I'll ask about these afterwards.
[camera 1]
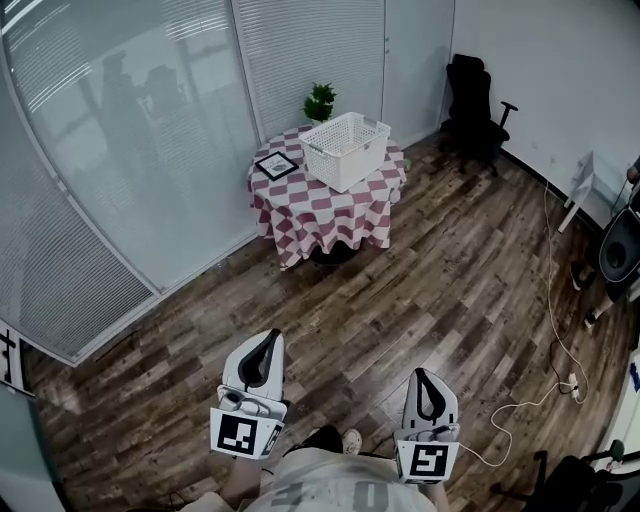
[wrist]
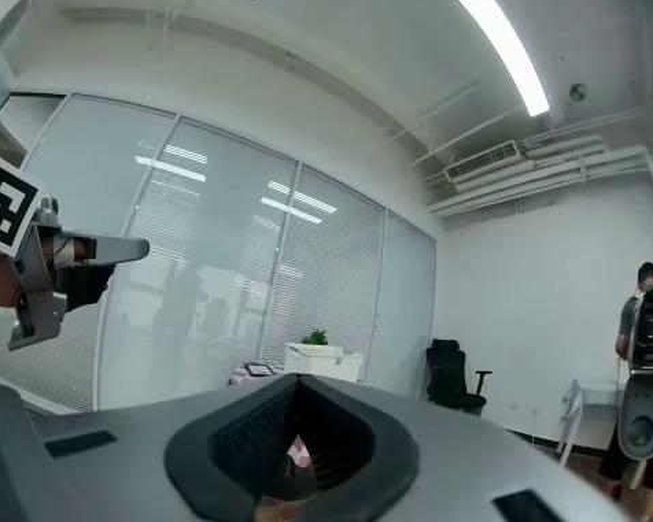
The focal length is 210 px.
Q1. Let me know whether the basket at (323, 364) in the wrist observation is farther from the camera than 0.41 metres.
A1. yes

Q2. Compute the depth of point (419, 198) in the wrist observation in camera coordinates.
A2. 2.75 metres

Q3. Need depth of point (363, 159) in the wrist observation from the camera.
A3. 2.25 metres

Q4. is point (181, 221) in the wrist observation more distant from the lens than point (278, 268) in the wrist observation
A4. no

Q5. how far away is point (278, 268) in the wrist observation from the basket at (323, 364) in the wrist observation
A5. 0.88 metres

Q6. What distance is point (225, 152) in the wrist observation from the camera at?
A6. 1.44 metres

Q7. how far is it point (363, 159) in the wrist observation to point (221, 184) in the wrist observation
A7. 1.57 metres

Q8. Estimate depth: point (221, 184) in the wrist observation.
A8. 1.39 metres

